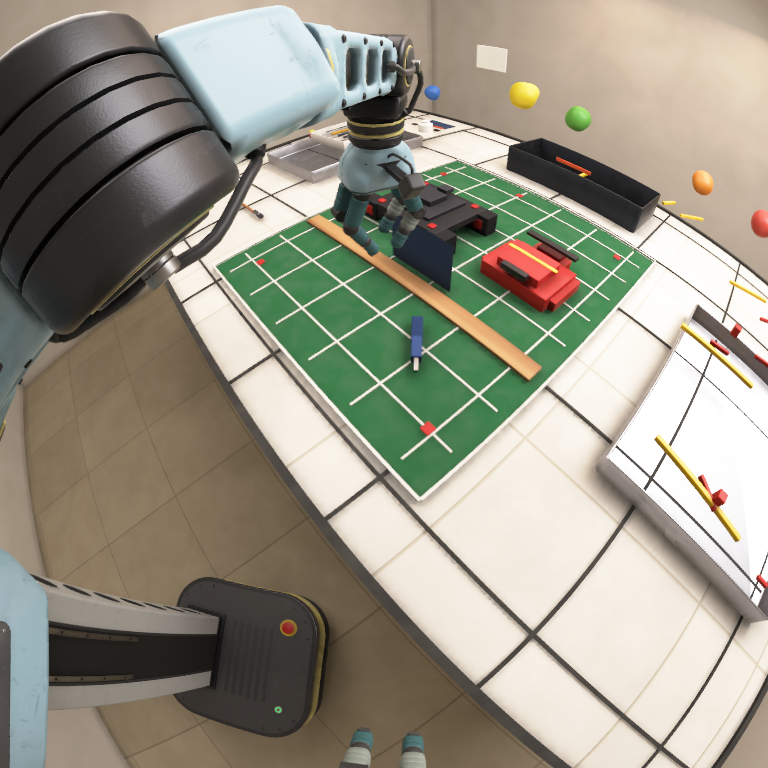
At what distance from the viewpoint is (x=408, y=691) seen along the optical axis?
88.6 cm

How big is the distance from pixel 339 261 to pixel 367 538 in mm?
578

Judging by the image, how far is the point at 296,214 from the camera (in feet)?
3.094

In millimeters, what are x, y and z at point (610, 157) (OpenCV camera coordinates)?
(1387, -1387, 1715)

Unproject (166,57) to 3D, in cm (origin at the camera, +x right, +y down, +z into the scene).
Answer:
(-7.7, -11.6, 8.1)

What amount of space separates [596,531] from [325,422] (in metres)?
0.434

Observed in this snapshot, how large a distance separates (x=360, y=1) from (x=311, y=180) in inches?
74.35

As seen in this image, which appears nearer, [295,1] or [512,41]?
[295,1]

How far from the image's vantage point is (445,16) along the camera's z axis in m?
1.769

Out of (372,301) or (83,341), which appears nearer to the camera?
(372,301)

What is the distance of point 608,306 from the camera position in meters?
0.679

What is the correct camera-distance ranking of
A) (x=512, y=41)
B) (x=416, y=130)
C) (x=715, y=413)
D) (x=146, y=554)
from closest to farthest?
(x=715, y=413)
(x=146, y=554)
(x=416, y=130)
(x=512, y=41)

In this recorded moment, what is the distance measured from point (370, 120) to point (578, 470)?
525mm

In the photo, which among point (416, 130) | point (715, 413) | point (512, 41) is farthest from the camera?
point (512, 41)

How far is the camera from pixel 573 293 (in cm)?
69.7

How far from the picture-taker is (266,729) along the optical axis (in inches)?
25.51

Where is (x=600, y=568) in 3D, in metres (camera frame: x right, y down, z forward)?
(0.295, 0.251, 0.410)

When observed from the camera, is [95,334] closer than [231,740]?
No

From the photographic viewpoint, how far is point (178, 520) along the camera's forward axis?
1.236 meters

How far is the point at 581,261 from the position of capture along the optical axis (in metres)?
0.766

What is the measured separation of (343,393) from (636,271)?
0.758m

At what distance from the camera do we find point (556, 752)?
0.270 meters

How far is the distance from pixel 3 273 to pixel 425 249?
2.243 feet
